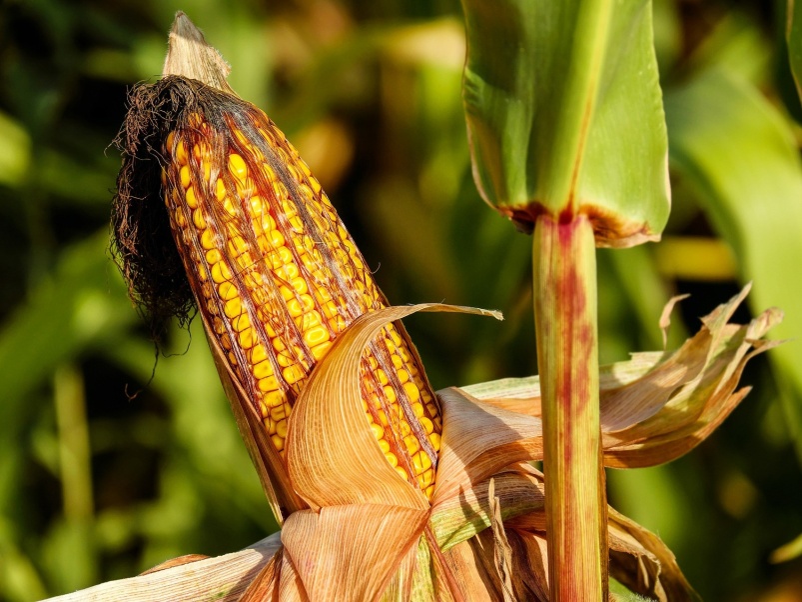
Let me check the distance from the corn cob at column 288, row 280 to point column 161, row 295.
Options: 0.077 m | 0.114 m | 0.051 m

0.077 m

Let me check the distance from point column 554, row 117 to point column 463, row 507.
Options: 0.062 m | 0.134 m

0.134 m

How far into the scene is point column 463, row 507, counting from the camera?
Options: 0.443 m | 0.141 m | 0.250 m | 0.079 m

0.443 m

